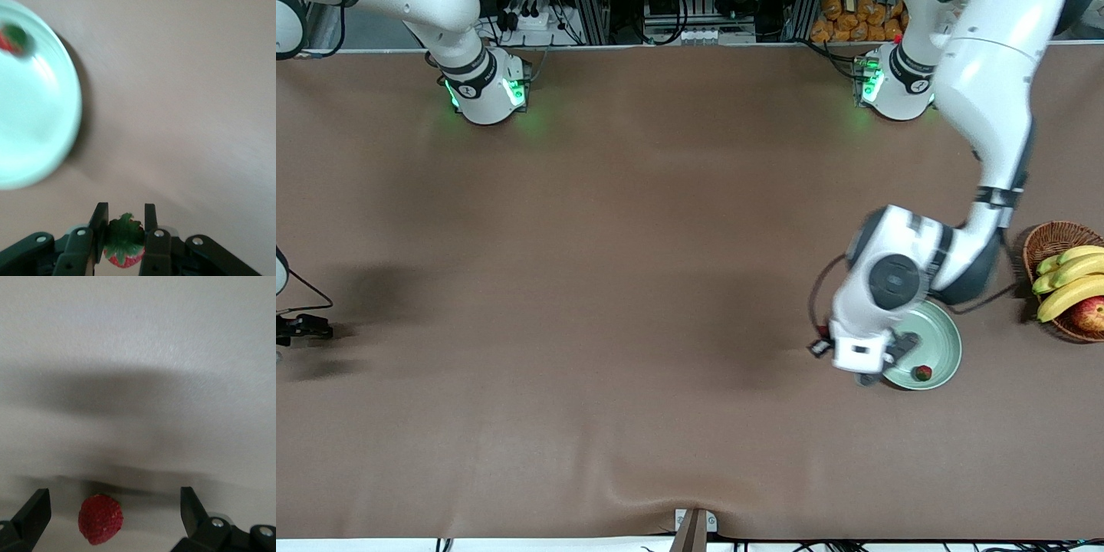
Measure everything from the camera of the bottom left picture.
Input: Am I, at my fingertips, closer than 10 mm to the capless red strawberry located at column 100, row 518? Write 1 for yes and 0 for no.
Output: 0
